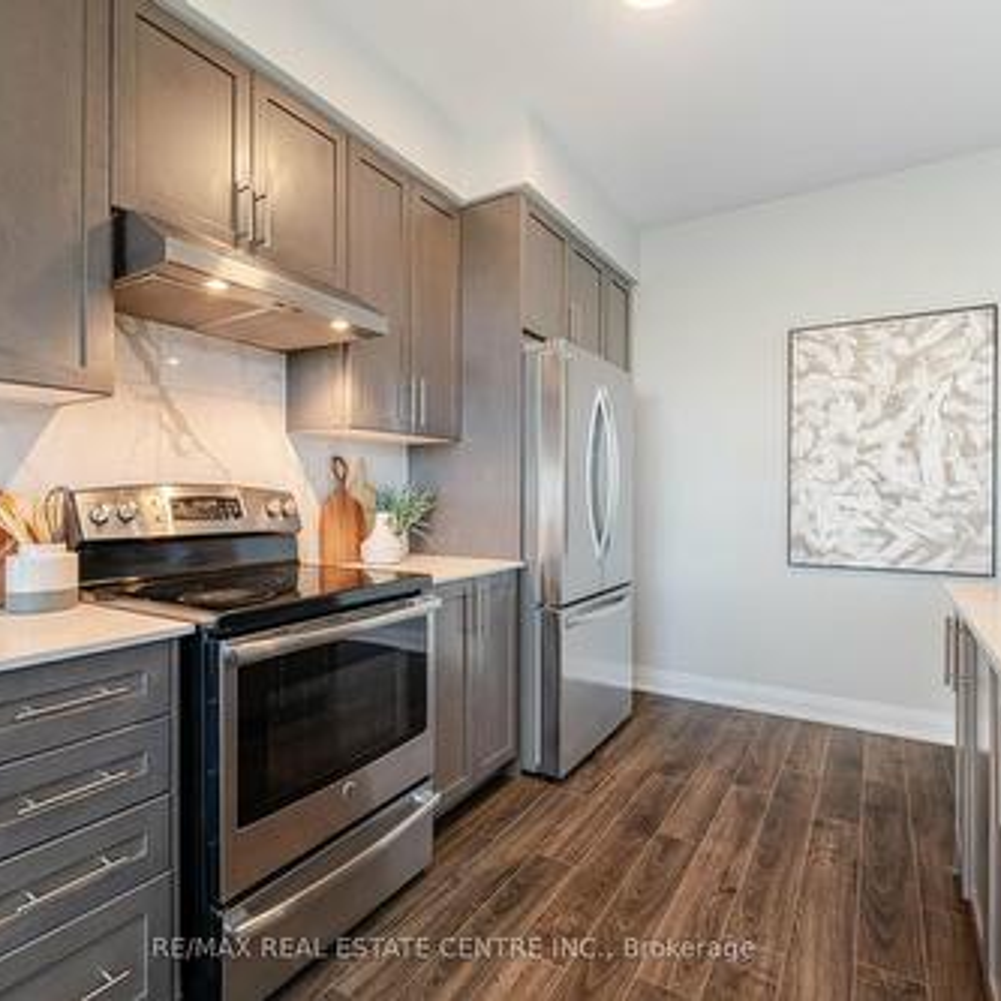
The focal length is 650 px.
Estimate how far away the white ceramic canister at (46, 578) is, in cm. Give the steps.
Endpoints: (4, 578), (79, 578)
True size ≈ 17.3 cm
Size in the image = 79 − 4 = 75 px
Distance = focal length × true size / size in the image = 650 × 17.3 / 75 = 149.9 cm
